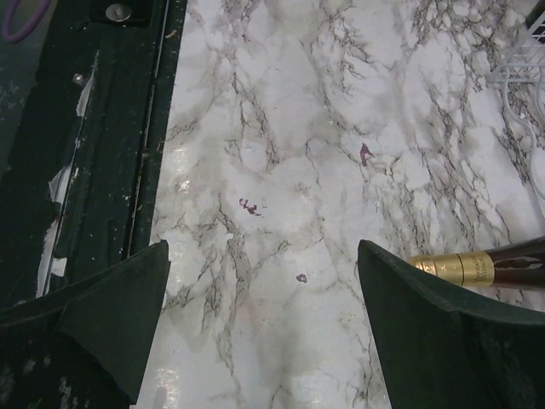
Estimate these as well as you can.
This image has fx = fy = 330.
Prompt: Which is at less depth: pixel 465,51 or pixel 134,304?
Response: Pixel 134,304 is nearer the lens.

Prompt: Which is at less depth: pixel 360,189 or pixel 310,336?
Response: Pixel 310,336 is nearer the lens.

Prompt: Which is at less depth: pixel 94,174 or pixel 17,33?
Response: Pixel 94,174 is nearer the lens.

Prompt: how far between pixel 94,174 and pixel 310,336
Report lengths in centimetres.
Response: Estimated: 25.6 centimeters.

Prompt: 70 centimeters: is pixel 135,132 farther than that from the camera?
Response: Nope

